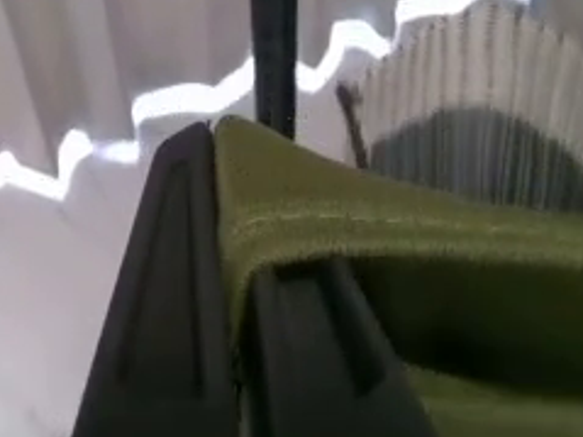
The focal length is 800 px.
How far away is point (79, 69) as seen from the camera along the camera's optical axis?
4.455 ft

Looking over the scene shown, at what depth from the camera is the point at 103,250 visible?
1359 millimetres

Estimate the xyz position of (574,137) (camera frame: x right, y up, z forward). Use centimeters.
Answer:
(35.0, 10.3, 107.4)

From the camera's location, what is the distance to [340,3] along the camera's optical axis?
5.312 feet

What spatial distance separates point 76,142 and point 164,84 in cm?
21.0

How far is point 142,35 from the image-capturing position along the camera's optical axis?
141.5cm

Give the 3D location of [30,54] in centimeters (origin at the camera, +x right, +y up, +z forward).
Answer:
(-43.5, 27.3, 126.8)

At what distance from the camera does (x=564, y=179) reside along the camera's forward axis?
3.672 ft

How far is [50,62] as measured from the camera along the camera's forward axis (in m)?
1.309

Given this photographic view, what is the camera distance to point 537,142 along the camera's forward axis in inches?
44.96

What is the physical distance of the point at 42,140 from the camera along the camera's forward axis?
1375mm

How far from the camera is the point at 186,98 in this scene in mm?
1571

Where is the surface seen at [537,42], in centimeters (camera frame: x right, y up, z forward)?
(30.7, 22.5, 106.6)

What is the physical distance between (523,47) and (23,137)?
82.7 centimetres
